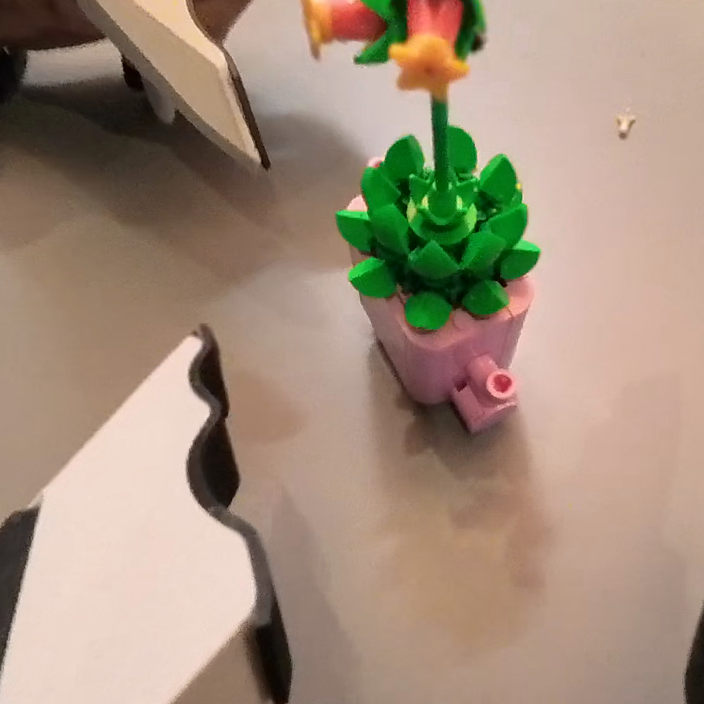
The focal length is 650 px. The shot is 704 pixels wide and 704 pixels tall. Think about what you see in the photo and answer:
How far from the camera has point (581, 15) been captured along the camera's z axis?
12.08 inches

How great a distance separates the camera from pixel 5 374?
237mm

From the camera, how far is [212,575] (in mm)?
79

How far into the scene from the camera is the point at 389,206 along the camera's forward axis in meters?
0.144

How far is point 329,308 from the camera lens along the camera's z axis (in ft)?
0.751

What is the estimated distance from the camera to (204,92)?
0.605 ft

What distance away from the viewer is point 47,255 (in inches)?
10.53

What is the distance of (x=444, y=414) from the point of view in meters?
0.195

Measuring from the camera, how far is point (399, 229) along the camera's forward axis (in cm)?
14.4
